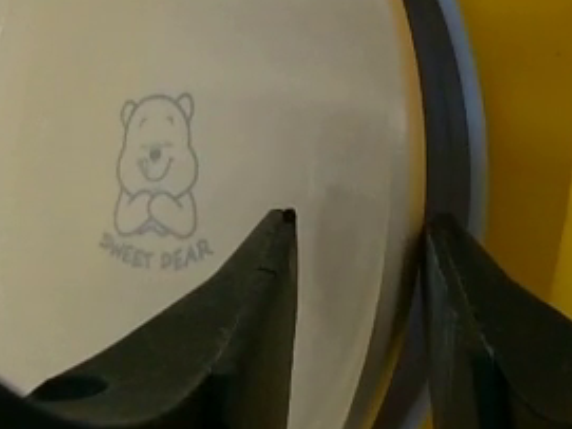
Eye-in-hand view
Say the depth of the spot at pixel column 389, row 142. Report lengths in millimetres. 147 mm
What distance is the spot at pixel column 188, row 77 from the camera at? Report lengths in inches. 8.3 in
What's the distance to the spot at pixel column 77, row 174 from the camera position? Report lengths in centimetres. 23.6 cm
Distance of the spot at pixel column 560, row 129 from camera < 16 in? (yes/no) Yes
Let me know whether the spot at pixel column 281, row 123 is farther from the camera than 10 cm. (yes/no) Yes
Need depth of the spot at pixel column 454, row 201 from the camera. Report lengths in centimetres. 16.3 cm
